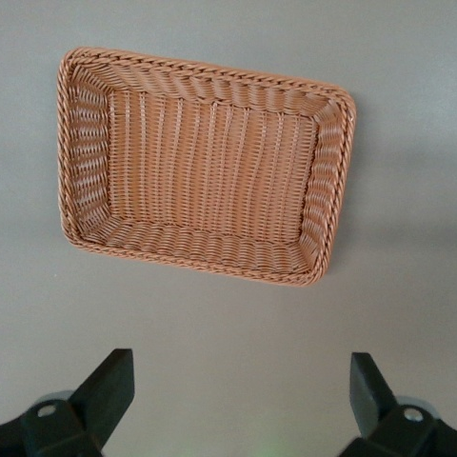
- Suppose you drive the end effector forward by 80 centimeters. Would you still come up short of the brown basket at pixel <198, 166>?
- No.
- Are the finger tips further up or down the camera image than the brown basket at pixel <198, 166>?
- Down.
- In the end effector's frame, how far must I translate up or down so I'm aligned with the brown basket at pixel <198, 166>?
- Up by 12.2 centimeters.
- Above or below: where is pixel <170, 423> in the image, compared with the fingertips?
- Below.
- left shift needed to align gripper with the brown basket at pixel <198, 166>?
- Yes.
